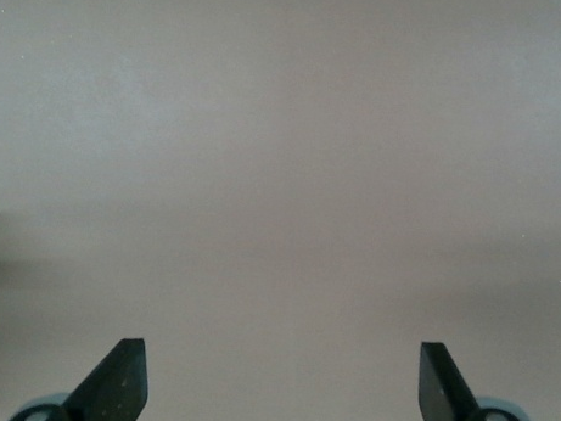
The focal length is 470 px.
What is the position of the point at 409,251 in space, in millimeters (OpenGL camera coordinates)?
(165, -52, -595)

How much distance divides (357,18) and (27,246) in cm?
51.2

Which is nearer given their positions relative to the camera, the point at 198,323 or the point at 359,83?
the point at 359,83

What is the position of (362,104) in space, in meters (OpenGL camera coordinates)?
(0.103, 0.134, -0.578)

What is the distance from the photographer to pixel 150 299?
2.070ft

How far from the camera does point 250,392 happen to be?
63.5cm

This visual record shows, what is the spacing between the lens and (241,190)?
1.979 ft

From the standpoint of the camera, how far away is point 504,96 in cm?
56.2

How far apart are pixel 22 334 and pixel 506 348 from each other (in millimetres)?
632

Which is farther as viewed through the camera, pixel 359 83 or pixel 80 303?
pixel 80 303

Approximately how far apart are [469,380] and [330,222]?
277mm

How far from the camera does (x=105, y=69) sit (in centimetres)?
60.0

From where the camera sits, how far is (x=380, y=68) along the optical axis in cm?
57.1

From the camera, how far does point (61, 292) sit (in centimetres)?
63.9

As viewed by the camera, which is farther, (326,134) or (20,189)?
(20,189)

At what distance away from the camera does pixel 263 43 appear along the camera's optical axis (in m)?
0.579

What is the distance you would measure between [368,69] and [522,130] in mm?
210

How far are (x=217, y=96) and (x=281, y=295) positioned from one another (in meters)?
0.265

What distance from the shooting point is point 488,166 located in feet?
1.884

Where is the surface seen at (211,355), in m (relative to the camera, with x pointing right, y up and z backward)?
(-0.089, -0.188, -0.633)

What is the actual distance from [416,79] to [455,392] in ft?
1.685
